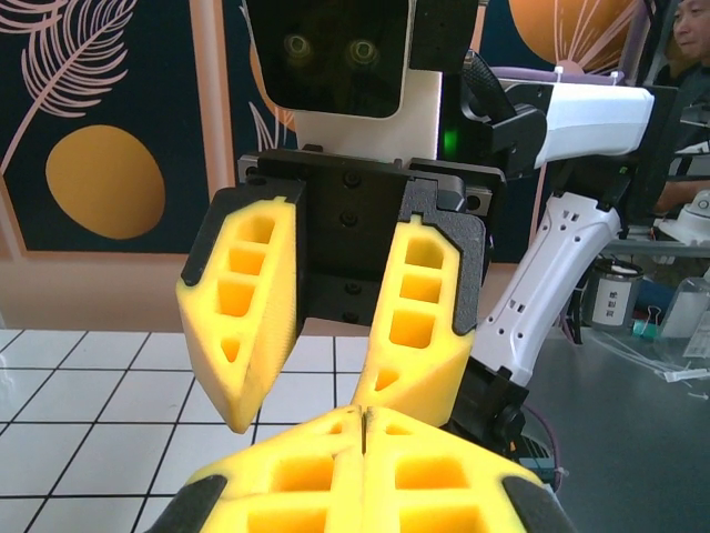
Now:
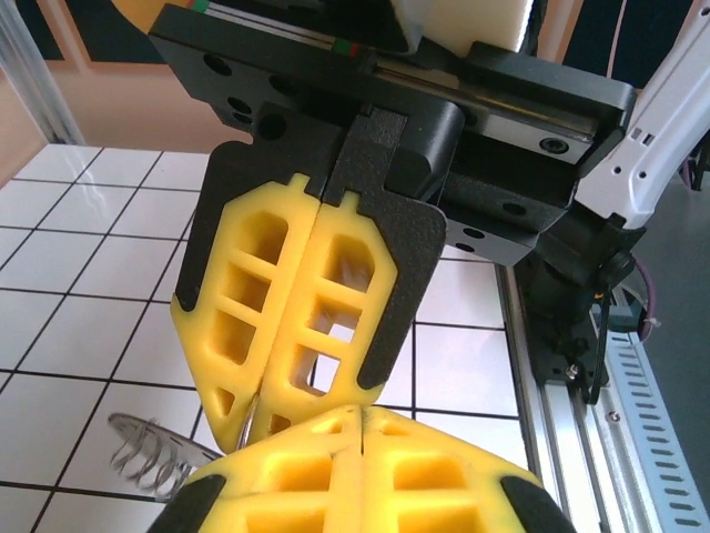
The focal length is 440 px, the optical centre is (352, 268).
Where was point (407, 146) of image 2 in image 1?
moved
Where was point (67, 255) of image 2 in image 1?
out of view
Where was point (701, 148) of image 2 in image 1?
[573, 309]
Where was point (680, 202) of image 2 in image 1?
[567, 356]
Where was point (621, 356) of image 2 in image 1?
hidden
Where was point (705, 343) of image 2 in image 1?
[610, 489]
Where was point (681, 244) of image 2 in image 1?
[575, 393]
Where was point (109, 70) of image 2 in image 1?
[44, 258]
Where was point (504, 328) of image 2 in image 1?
hidden
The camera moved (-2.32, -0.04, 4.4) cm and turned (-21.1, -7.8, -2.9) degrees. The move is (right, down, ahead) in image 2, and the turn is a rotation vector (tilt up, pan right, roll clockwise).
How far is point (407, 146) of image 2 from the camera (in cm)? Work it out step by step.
In image 1: it moved, so can't triangulate
Depth ≈ 8.5 cm
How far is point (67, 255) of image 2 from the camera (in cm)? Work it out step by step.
In image 1: out of view, so can't triangulate
Depth ≈ 54.6 cm
